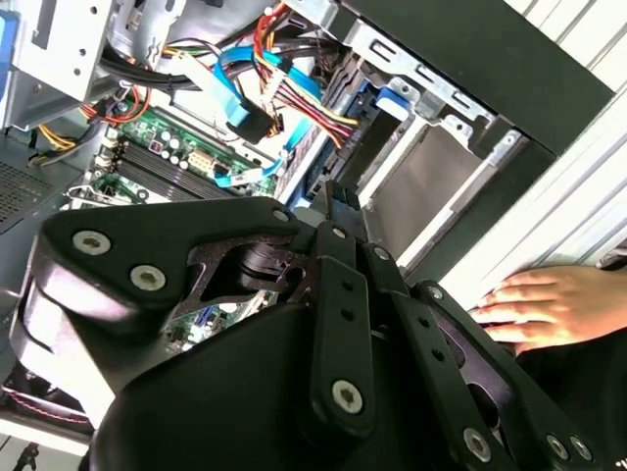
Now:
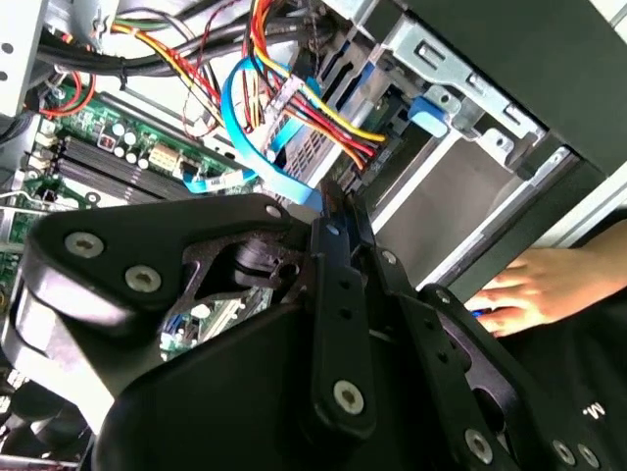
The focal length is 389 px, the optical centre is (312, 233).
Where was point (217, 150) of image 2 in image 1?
[246, 157]
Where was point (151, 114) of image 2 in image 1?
[193, 125]
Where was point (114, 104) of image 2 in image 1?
[164, 116]
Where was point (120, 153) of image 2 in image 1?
[166, 156]
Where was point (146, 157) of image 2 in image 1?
[186, 159]
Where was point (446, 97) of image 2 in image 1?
[406, 87]
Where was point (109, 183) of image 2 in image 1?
[156, 182]
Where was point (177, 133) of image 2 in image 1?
[214, 141]
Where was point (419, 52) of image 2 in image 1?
[374, 48]
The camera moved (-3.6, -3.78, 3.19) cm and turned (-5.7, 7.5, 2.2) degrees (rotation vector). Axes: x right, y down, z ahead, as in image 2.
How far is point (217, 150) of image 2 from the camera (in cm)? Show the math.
Same point in image 1: (246, 157)
Lens distortion: small
Without the rotation = (246, 157) rotated by (5.7, -7.5, -2.2) degrees = (186, 116)
Disparity in y = 116 - 150 = -34 px
Pixels from centre = 116 - 233 = -117 px
Depth = (focal length · move down - pixels from centre · move ahead) / disparity = (389 · (-3.78) - (-117) · 3.19) / (-34) = (-1470.42 - (-373.23)) / (-34) = -1097.19 / (-34) = 32.3 cm
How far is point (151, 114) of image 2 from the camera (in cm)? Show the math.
Same point in image 1: (193, 125)
Lens distortion: small
Without the rotation = (193, 125) rotated by (5.7, -7.5, -2.2) degrees = (124, 81)
Disparity in y = 81 - 114 = -33 px
Pixels from centre = 81 - 233 = -152 px
Depth = (focal length · move down - pixels from centre · move ahead) / disparity = (389 · (-3.78) - (-152) · 3.19) / (-33) = (-1470.42 - (-484.88)) / (-33) = -985.54 / (-33) = 29.9 cm
